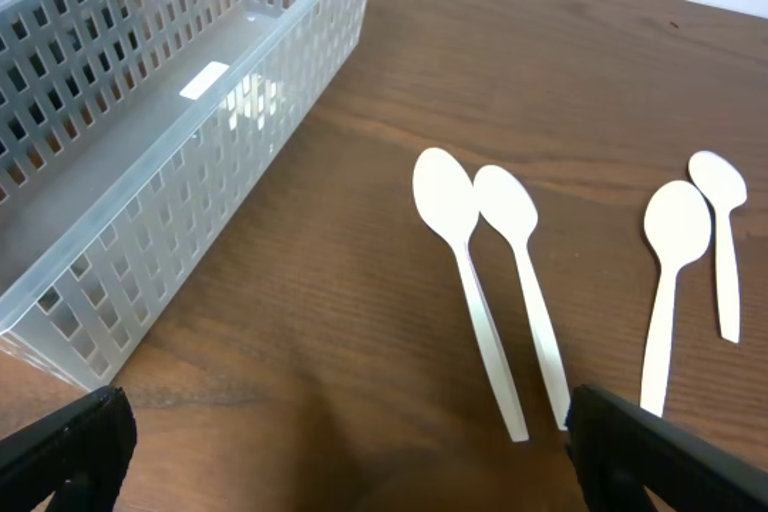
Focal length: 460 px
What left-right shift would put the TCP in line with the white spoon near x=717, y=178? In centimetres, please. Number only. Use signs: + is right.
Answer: +26
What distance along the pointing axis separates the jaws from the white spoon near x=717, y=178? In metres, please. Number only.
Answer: 0.24
